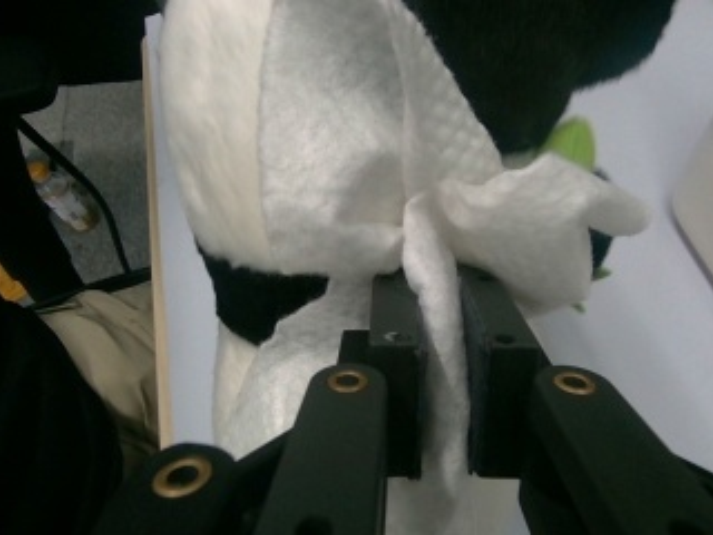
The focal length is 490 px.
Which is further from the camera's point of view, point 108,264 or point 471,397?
point 108,264

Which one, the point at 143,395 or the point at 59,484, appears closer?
the point at 59,484

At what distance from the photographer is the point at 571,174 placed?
0.280 ft

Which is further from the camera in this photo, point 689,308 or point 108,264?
point 108,264

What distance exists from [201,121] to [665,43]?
1.412 ft

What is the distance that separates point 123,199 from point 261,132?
1378 mm

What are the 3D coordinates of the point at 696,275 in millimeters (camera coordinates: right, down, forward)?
(201, 5, 274)

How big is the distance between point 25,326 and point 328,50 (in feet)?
1.258

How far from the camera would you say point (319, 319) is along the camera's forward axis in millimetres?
109

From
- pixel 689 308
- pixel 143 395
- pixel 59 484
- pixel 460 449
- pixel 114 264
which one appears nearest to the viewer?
pixel 460 449

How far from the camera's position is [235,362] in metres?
0.135

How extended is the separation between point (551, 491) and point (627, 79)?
403 mm

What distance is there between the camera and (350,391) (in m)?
0.068

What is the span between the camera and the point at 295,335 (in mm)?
111

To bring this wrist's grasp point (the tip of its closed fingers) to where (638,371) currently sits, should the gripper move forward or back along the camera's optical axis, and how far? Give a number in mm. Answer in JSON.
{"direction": "forward", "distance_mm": 136}

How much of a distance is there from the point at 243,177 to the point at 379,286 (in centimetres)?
4.2

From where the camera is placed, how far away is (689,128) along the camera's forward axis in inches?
13.22

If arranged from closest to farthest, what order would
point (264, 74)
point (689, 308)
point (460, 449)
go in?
1. point (460, 449)
2. point (264, 74)
3. point (689, 308)

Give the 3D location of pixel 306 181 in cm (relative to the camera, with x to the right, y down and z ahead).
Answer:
(-1.0, -1.7, 9.7)

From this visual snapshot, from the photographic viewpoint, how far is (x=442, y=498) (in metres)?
0.082

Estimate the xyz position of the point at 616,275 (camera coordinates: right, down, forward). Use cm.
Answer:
(15.5, 0.5, 28.0)

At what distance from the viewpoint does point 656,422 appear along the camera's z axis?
0.767 feet

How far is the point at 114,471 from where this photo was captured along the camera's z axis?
36.1 centimetres

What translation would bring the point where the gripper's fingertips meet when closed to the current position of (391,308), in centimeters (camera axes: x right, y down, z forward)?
(-0.9, -0.1, -2.6)

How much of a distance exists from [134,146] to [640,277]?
1.476 meters

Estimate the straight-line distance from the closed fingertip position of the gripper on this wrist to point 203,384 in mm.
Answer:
201

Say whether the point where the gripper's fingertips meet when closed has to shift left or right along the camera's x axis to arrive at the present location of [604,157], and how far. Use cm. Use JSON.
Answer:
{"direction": "right", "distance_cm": 16.0}
